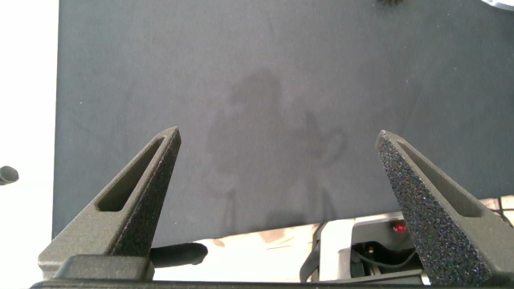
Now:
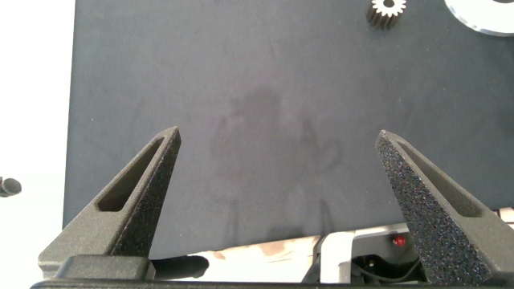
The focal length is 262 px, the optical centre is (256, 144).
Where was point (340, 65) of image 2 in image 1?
[344, 43]
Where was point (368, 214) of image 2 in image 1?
[371, 201]
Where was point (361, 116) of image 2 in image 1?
[365, 98]
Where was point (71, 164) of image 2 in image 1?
[61, 150]
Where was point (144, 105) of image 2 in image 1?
[135, 87]
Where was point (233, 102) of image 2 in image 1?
[230, 83]
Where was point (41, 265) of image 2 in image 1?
on the gripper
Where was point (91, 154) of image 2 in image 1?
[81, 139]
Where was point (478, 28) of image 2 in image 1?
[493, 2]
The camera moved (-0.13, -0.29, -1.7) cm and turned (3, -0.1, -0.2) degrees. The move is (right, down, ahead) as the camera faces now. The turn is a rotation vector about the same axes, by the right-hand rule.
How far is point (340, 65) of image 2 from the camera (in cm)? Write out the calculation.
Match in image 1: (344, 43)
Lens distortion: small
Corrected for the turn = (344, 43) rotated by (-3, 0.1, 0.2) degrees = (343, 59)
Shift in y = 59 - 65 = -6 px, too small to triangulate
Depth by eye ≈ 35.0 cm
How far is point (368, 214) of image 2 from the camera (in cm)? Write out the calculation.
Match in image 1: (371, 201)
Lens distortion: small
Corrected for the turn = (371, 201) rotated by (-3, 0.1, 0.2) degrees = (373, 216)
Shift in x = 373 - 368 = 5 px, too small to triangulate
Depth by eye ≈ 30.1 cm
